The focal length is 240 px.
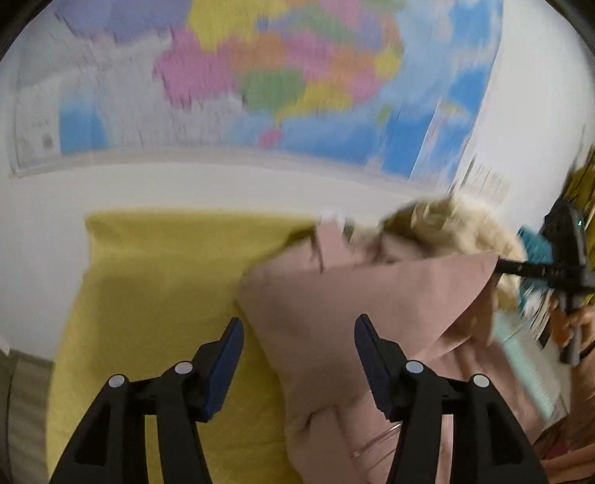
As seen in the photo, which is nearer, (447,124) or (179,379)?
(179,379)

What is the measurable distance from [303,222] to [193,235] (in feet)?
0.61

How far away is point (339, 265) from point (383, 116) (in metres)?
0.25

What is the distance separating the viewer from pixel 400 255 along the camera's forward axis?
0.38 metres

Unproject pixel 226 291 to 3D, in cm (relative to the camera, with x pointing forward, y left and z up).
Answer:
(32.0, 9.9, -6.9)

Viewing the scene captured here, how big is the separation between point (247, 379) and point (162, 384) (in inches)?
7.94

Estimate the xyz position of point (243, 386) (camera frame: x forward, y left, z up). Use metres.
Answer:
(0.226, 0.060, -0.158)

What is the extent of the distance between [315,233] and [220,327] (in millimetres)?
194

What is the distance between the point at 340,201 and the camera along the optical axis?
0.43m

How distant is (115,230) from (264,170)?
275 mm

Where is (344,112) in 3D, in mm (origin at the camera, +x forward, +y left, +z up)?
(326, -72, 199)

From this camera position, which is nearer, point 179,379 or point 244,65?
point 179,379

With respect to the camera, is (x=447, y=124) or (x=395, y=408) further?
(x=447, y=124)

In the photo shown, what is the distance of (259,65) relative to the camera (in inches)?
10.31

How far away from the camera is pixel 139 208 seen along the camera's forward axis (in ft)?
1.11

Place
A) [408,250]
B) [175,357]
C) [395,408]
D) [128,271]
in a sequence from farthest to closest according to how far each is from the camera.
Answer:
1. [408,250]
2. [128,271]
3. [175,357]
4. [395,408]

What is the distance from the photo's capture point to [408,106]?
0.33 metres

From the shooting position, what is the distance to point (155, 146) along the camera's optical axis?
313mm

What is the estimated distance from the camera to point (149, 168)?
1.065ft

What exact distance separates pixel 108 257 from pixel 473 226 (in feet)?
2.30

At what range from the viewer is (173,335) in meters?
0.25

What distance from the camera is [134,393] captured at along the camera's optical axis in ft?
0.19

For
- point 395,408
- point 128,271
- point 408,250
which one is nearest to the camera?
point 395,408
